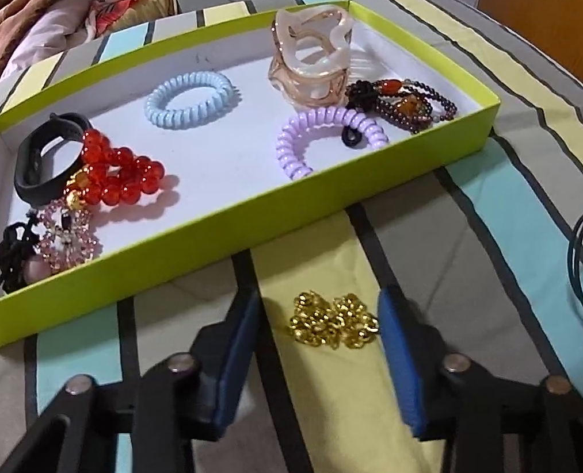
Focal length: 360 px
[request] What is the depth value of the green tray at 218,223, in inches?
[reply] That's 4.7 in.
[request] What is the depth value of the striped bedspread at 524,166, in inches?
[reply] That's 6.4 in.
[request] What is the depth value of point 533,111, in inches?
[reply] That's 7.6 in.
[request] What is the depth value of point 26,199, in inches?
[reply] That's 5.9 in.
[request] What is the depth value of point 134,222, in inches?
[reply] That's 5.9 in.
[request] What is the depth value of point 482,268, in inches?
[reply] That's 5.2 in.
